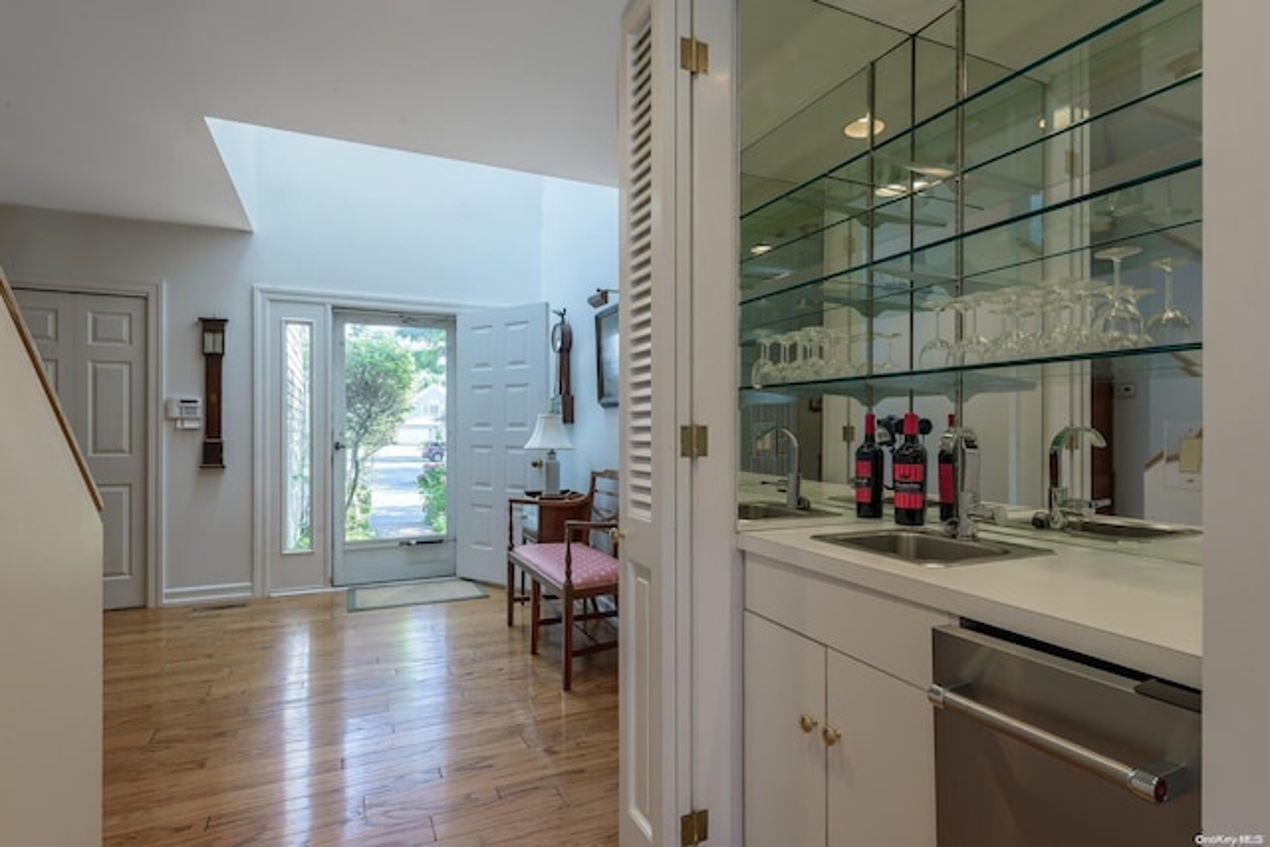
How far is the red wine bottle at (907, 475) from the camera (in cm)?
178.8
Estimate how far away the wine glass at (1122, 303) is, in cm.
141.0
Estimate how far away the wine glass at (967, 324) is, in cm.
173.5
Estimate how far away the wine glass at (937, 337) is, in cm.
191.2
